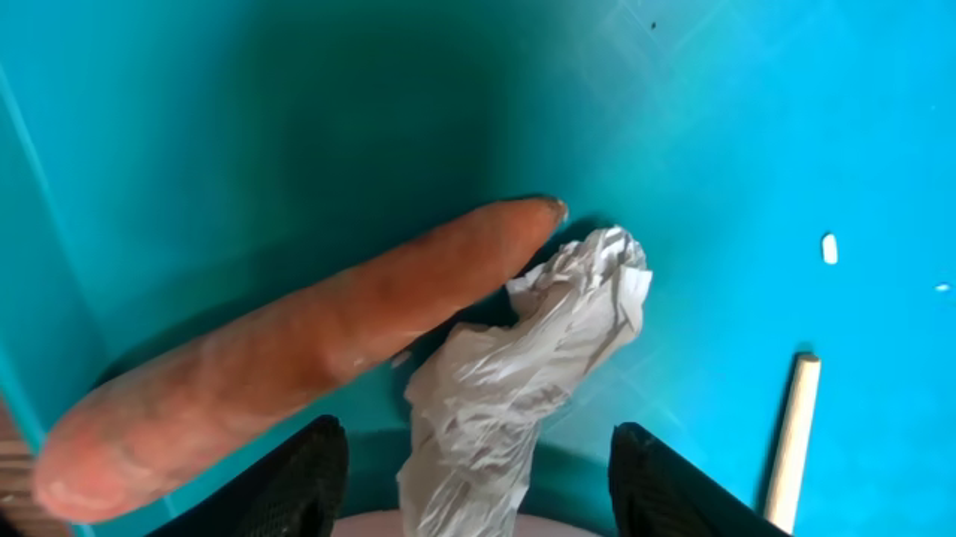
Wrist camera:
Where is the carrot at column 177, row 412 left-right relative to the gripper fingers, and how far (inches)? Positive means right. -2.3
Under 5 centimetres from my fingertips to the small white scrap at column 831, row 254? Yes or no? No.
